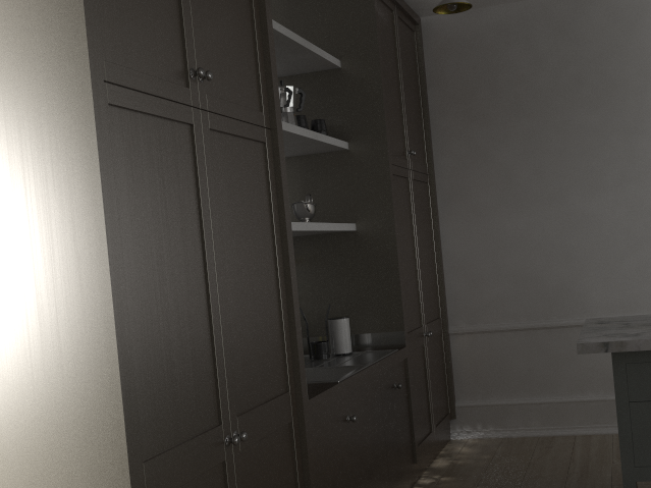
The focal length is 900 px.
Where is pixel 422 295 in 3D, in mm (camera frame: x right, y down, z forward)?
(492, 264, 4571)

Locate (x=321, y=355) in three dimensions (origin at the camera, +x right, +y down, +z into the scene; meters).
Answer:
(-0.02, 0.47, 3.83)

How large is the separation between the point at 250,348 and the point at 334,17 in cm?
213

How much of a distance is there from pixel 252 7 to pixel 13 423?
1.44 m

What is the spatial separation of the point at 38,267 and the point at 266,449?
950mm

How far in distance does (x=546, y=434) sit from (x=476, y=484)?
0.98 metres

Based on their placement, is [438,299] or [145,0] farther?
[438,299]

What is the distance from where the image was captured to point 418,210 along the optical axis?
185 inches

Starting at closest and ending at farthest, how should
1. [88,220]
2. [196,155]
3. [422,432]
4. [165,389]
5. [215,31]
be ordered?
1. [88,220]
2. [165,389]
3. [196,155]
4. [215,31]
5. [422,432]

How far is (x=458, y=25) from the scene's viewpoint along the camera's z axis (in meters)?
5.02

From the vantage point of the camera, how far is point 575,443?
4.61 meters

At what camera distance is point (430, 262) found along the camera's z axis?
4.88 metres

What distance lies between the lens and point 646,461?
2977 millimetres

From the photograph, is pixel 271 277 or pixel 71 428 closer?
pixel 71 428

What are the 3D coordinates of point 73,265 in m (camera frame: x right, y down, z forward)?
(-0.50, 0.04, 1.82)

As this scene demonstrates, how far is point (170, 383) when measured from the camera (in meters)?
2.05

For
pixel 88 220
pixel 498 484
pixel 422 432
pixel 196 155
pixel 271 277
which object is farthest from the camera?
pixel 422 432

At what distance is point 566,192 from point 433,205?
2.40ft

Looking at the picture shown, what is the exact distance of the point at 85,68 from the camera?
181 centimetres

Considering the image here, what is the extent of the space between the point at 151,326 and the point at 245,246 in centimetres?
58

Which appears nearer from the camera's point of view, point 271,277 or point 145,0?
point 145,0

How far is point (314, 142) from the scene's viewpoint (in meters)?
3.77

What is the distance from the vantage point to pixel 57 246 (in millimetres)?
1835
